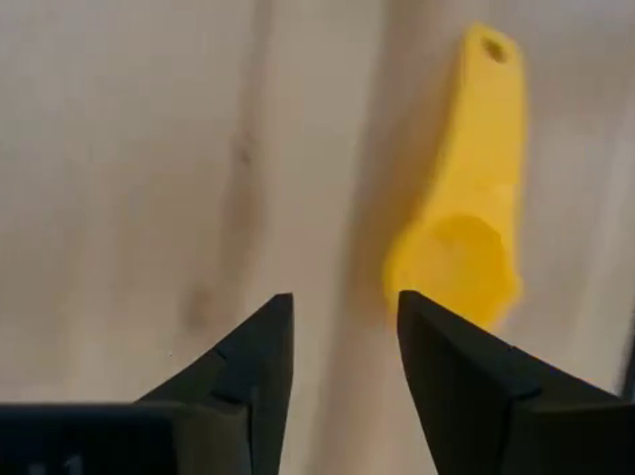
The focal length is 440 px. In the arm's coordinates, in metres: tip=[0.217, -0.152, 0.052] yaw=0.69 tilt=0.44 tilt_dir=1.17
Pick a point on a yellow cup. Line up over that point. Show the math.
Yellow cup: pixel (465, 192)
Going straight down, the gripper lands at: (269, 264)
Offset right in the picture ≈ 0.072 m
Offset up in the picture ≈ 0.026 m
Picture right, in the arm's axes = (cos(yaw), sin(yaw)) = (cos(0.69), sin(0.69)) = (0.771, 0.637)
Picture up, in the arm's axes = (-sin(yaw), cos(yaw)) = (-0.637, 0.771)
Move = offset right × picture right + offset up × picture up = 0.072 × (0.771, 0.637) + 0.026 × (-0.637, 0.771) = (0.039, 0.066) m
Target = tip + move = (0.217, -0.152) + (0.039, 0.066) = (0.256, -0.086) m
Length of the move = √(0.039² + 0.066²) = 0.077 m
Already lined up (within 0.02 m)? 0.077 ≥ 0.02, so no
